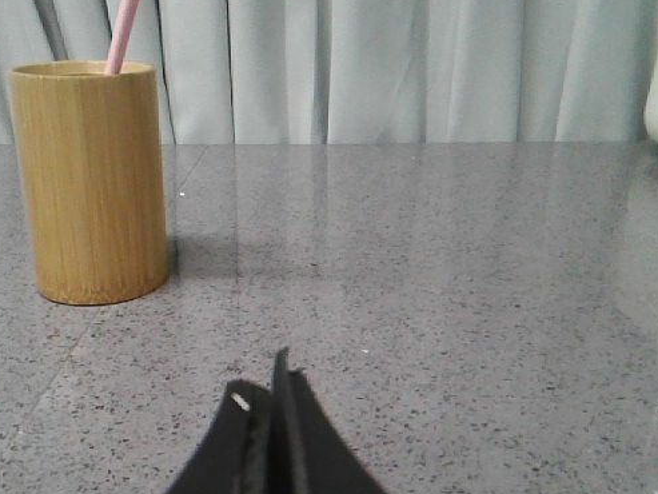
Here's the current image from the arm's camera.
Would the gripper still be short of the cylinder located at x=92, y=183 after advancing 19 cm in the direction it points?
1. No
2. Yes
2
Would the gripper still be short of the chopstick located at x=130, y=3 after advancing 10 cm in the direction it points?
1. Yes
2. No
1
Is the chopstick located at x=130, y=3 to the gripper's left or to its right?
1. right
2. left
2
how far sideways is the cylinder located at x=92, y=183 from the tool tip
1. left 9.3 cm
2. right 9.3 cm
1
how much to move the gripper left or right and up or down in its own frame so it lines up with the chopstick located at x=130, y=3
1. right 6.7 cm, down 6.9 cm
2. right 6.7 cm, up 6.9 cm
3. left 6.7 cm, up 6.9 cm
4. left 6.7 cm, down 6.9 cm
3
